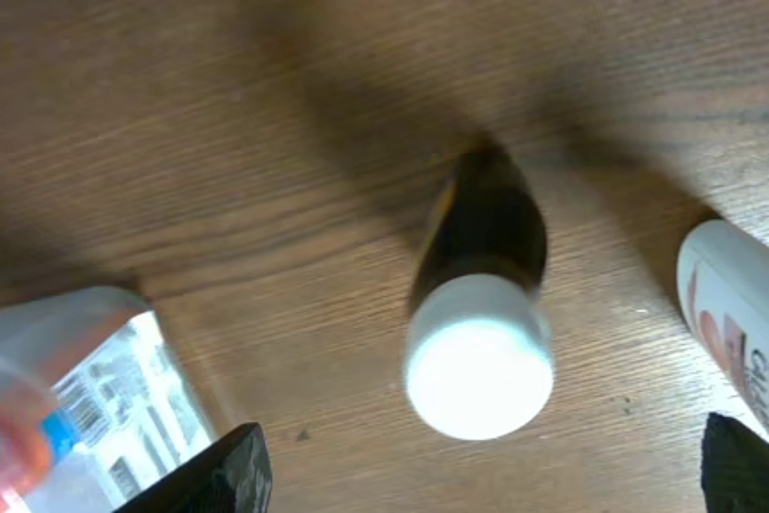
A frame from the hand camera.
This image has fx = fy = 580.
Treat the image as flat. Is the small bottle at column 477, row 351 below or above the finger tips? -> above
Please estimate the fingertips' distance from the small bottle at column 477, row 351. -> roughly 2.2 cm
